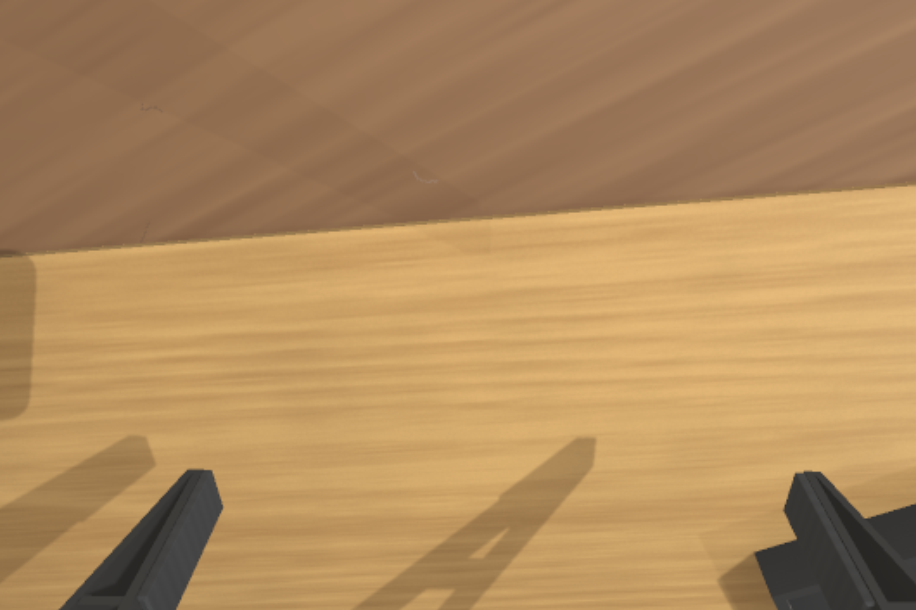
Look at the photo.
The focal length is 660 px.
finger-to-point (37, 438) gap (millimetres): 141
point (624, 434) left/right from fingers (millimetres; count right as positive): 34
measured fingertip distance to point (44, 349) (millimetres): 125
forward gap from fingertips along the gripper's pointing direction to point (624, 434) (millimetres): 48
